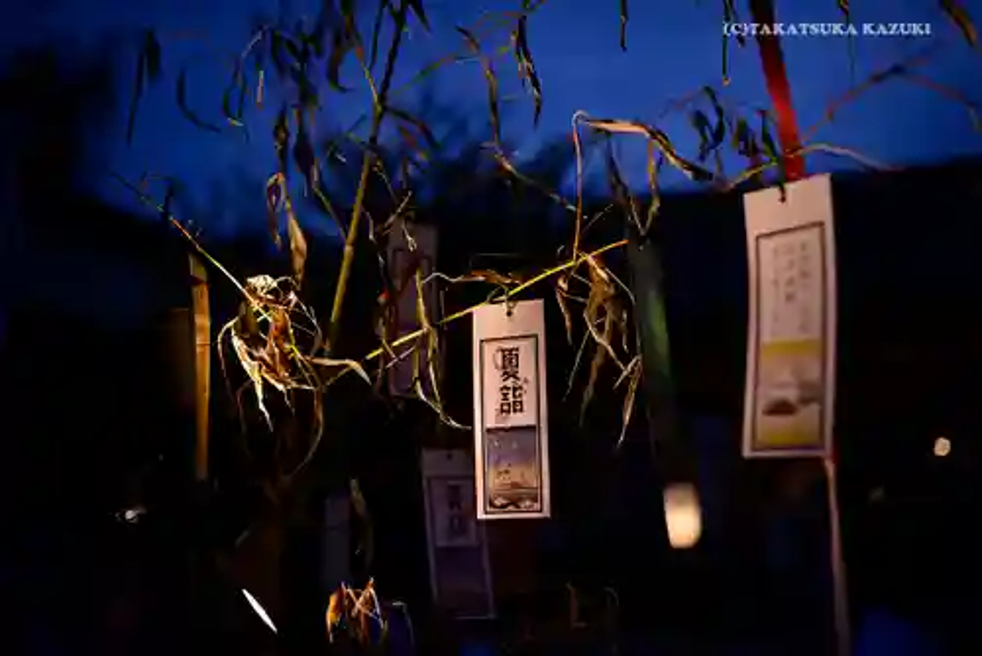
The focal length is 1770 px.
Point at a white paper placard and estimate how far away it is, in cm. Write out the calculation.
Pixel: (790, 321)
Endpoints: (788, 456), (794, 183)
Apparent span = √((794 - 788)² + (456 - 183)²) = 273 px
Actual span ≈ 19.5 cm
Depth = focal length × actual span / apparent span = 1770 × 19.5 / 273 = 126.4 cm
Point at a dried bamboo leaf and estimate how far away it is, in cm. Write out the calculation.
Pixel: (653, 138)
Endpoints: (578, 112), (711, 175)
Apparent span = √((711 - 578)² + (175 - 112)²) = 147 px
Actual span ≈ 11.0 cm
Depth = focal length × actual span / apparent span = 1770 × 11.0 / 147 = 132.4 cm
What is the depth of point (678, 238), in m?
1.318
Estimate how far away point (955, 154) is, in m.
1.259
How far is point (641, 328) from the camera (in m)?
1.324
